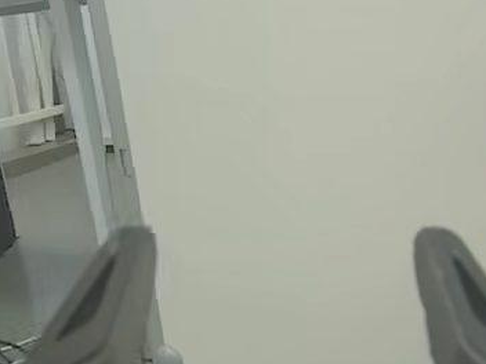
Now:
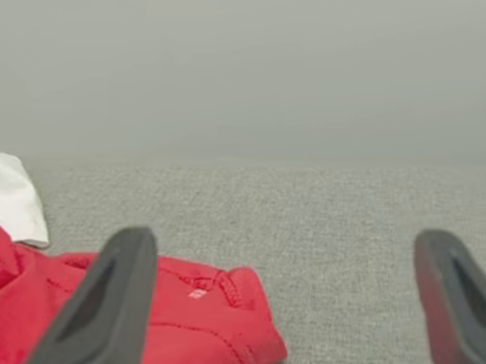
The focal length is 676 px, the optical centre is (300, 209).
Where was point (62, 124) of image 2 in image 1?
out of view
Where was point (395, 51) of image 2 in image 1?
out of view
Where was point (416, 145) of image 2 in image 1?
out of view
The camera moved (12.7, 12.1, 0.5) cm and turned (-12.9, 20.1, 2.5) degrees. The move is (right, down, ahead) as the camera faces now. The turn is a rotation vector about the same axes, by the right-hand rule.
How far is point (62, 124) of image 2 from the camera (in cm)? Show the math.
Match in image 1: out of view, so can't triangulate
Estimated depth ≈ 75.8 cm
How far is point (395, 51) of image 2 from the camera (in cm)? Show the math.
Match in image 1: out of view, so can't triangulate
Estimated depth ≈ 66.4 cm
